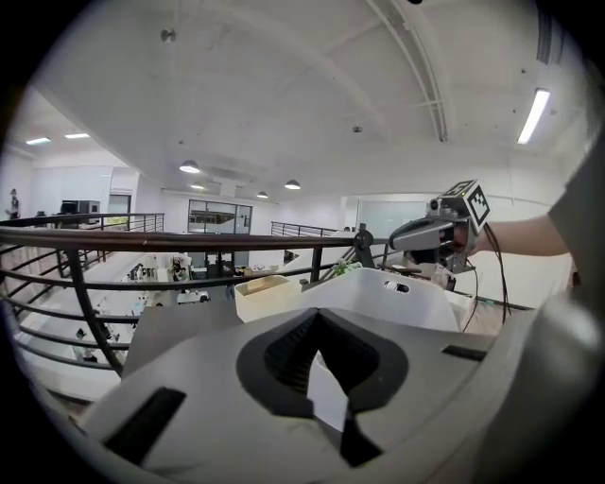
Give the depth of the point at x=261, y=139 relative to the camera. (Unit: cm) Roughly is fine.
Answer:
350
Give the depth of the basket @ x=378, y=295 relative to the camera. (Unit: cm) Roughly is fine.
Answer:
42
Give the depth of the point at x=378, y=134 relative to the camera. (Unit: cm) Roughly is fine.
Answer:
292
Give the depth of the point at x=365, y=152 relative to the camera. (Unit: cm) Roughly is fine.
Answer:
366
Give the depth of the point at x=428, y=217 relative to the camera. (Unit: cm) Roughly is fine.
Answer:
22
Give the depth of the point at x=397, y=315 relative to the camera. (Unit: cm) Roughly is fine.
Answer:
37
